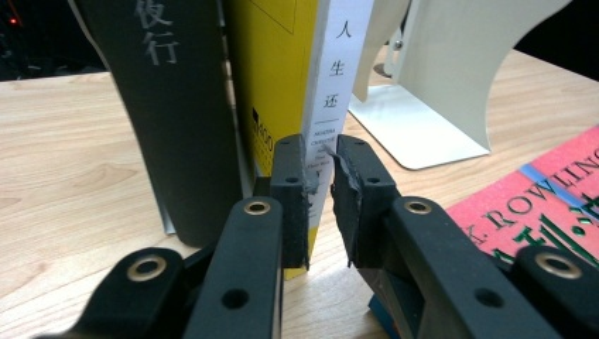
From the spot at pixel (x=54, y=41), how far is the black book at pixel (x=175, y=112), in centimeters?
roughly 190.1 cm
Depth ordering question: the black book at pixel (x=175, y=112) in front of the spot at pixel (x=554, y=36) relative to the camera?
Yes
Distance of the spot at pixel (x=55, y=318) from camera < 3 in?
No
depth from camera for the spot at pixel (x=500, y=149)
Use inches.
It's about 10.5 in away.
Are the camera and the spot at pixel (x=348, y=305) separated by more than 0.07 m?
Yes
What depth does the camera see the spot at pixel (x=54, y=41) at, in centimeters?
Roughly 149.4 cm from the viewpoint.
